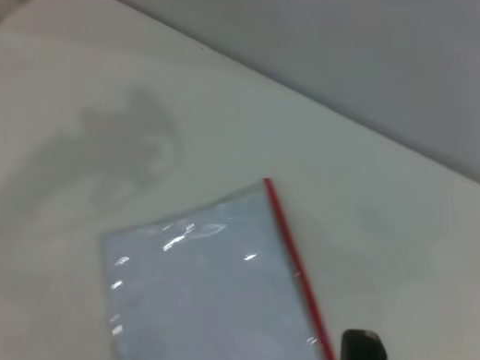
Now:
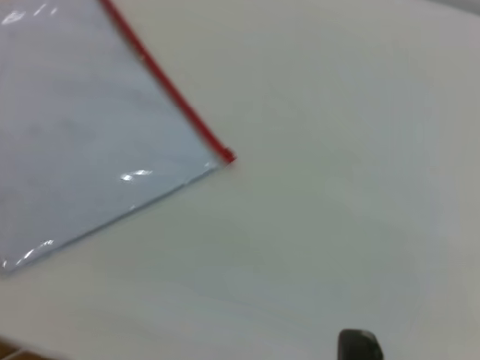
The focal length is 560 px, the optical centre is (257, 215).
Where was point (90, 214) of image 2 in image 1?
out of view
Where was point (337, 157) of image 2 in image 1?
out of view
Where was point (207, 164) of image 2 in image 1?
out of view
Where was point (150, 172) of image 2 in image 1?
out of view
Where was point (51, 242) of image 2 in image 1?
out of view
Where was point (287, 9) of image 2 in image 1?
[462, 262]
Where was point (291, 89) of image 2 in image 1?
out of view
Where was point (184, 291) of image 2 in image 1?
out of view
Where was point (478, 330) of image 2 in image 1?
out of view
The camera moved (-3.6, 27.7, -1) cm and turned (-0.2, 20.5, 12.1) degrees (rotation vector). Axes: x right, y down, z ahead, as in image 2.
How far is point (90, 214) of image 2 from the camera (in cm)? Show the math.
Match in image 1: out of view, so can't triangulate
Depth by eye ≈ 51.9 cm
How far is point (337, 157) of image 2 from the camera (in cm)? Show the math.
Match in image 1: out of view, so can't triangulate
Depth by eye ≈ 58.6 cm
